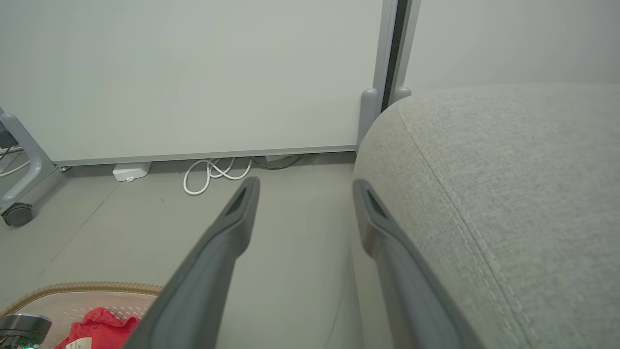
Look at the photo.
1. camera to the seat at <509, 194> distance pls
I'd say 14.4 centimeters.
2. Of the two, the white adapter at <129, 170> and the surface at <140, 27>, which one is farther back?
The white adapter at <129, 170> is deeper.
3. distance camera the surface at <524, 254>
Somewhere near 11.8 centimeters.
